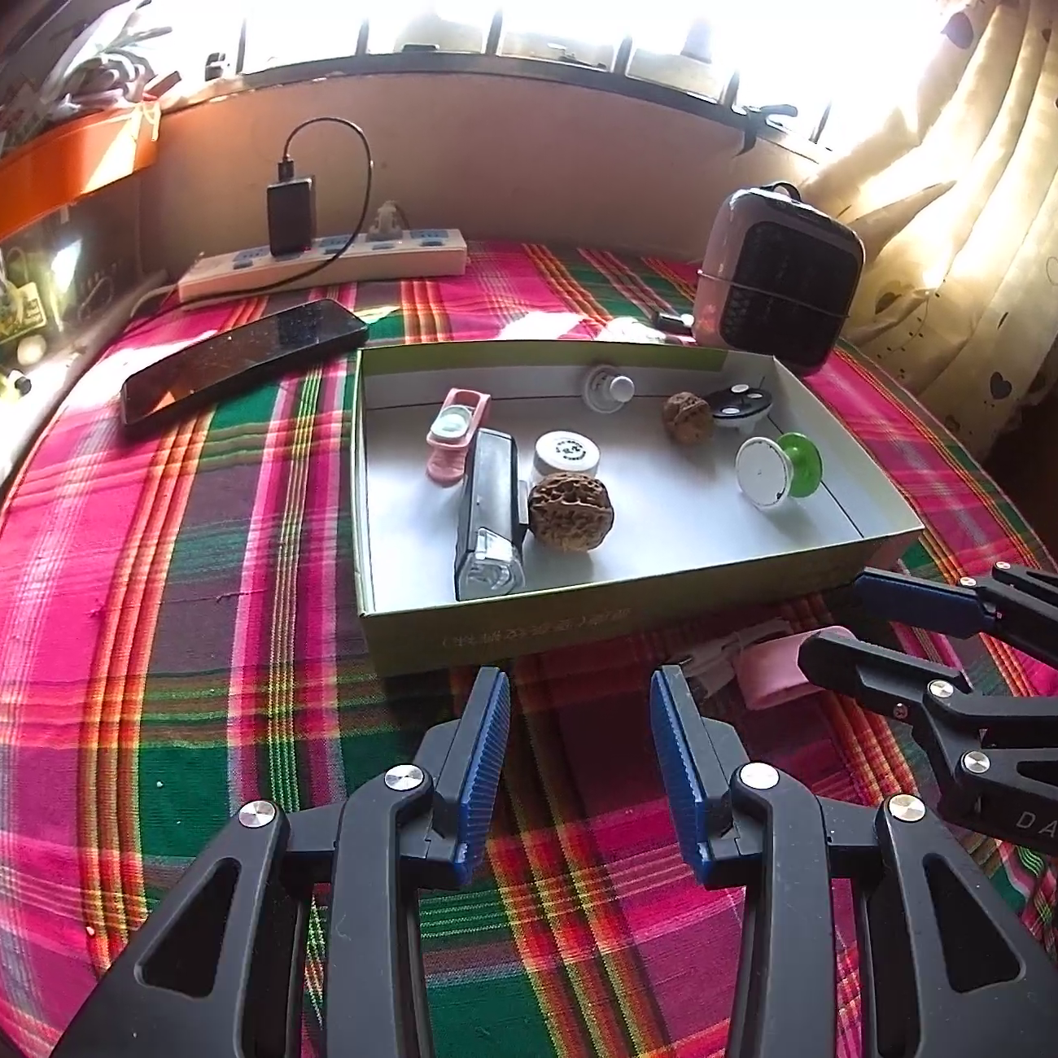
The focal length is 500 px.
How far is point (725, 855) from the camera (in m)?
0.064
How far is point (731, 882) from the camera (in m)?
0.065
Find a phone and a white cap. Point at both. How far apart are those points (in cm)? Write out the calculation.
Phone: pixel (222, 365), depth ≈ 22.0 cm
White cap: pixel (561, 449), depth ≈ 20.3 cm
Offset in the image plane ≈ 20.8 cm
Depth offset = 22.0 - 20.3 = 1.7 cm
Straight-line distance = sqrt(offset in the image plane^2 + depth offset^2) = sqrt(20.8^2 + 1.7^2) = 20.9 cm
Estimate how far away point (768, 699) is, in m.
0.154
